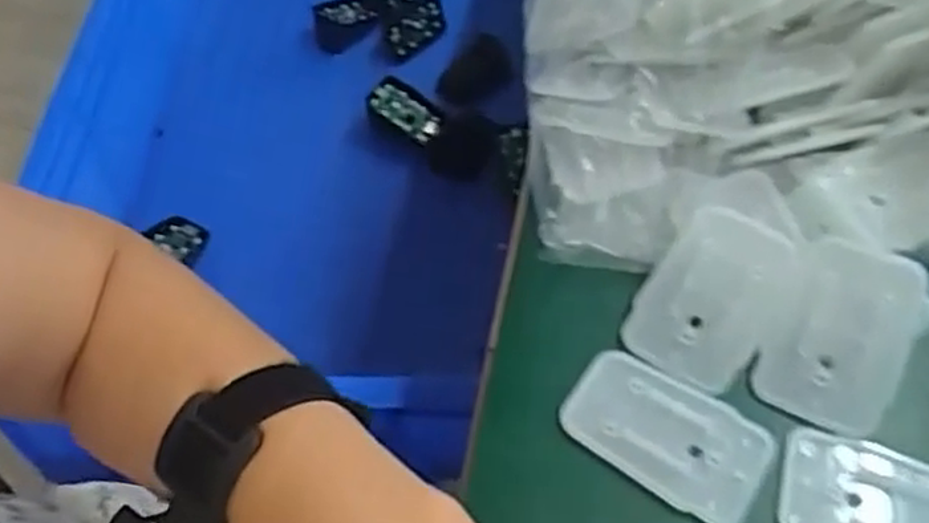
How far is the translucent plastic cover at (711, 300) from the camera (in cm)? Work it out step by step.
Opposite edges: (762, 222), (665, 373)
True size: about 7.0 cm
Size in pixels = sqrt((762 - 665)^2 + (373 - 222)^2) = 179 px
Focal length: about 880 px
Depth = focal length * true size / size in pixels = 880 * 7.0 / 179 = 34.4 cm
